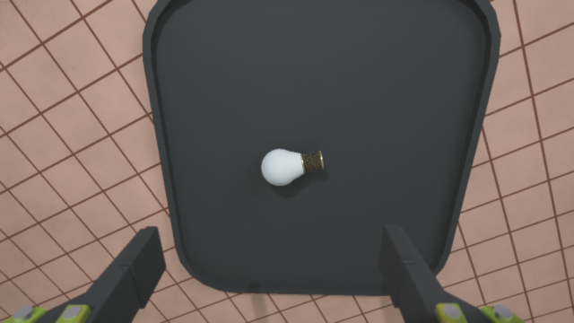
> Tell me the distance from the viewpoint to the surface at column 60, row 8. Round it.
The surface at column 60, row 8 sits about 0.22 m away.
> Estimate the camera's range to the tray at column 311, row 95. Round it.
I'd estimate 0.24 m.
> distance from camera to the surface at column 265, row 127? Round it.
Estimated at 0.25 m.
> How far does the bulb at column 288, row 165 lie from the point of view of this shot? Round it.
The camera is 0.24 m from the bulb at column 288, row 165.
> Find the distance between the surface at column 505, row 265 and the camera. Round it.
0.30 m from the camera.
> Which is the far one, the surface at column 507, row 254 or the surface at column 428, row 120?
The surface at column 507, row 254 is further away.
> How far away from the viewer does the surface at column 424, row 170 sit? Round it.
Somewhere near 0.26 m.
